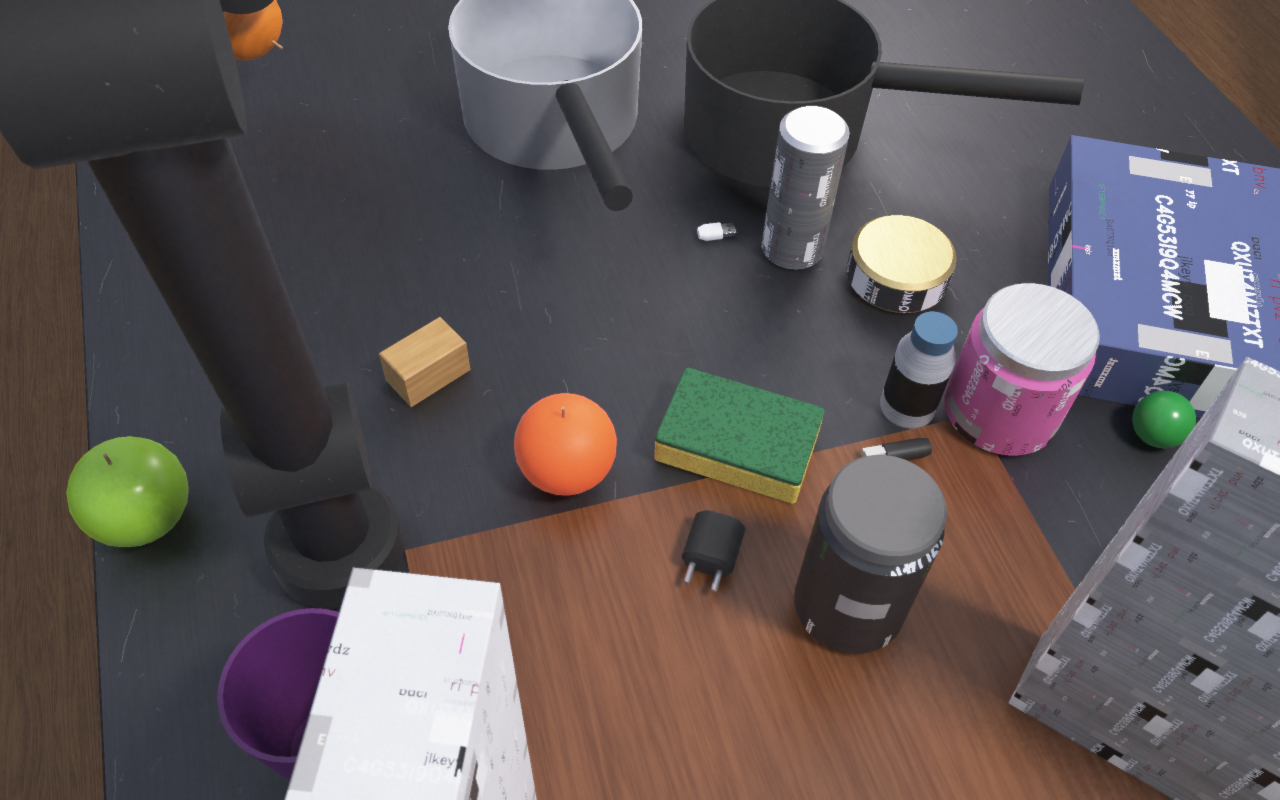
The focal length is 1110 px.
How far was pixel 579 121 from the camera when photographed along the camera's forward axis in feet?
2.900

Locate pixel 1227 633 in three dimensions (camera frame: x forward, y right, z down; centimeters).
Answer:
(54.8, 29.0, 11.5)

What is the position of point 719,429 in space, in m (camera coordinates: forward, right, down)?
(0.798, 0.057, 0.021)

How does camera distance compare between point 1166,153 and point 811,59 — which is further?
point 811,59

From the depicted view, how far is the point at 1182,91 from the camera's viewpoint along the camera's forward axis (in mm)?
1092

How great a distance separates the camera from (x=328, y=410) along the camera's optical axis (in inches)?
24.72

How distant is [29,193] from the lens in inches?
76.97

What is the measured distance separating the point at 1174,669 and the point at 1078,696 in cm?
8.0

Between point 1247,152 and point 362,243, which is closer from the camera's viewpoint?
point 362,243

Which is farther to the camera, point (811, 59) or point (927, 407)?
point (811, 59)

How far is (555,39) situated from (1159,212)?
0.571m

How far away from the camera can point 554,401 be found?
770mm

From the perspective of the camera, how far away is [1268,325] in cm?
83.0

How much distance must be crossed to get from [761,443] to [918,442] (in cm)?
12.0

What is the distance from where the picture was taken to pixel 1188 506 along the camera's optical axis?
19.91 inches

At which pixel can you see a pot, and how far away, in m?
(540, 108), 0.947 m

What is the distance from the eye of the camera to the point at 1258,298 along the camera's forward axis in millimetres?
846

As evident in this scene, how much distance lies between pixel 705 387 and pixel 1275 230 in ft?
1.585

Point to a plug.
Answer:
(712, 545)
